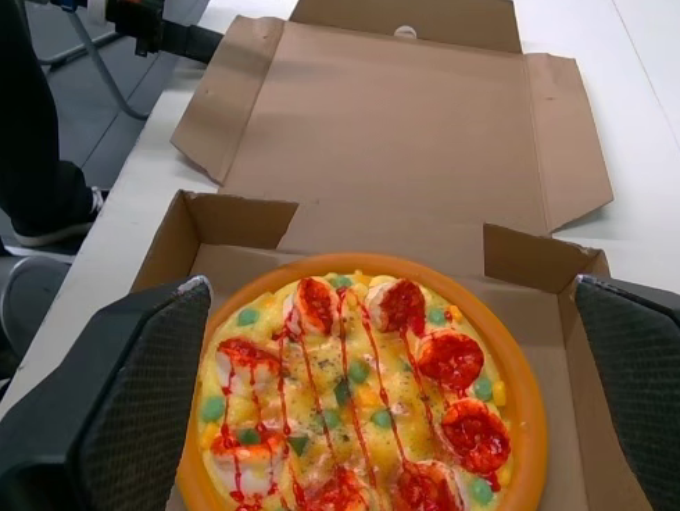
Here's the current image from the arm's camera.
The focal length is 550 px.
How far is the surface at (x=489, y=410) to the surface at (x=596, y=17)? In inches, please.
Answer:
About 18.1 in.
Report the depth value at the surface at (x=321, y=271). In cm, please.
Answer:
I'd say 29.4 cm.
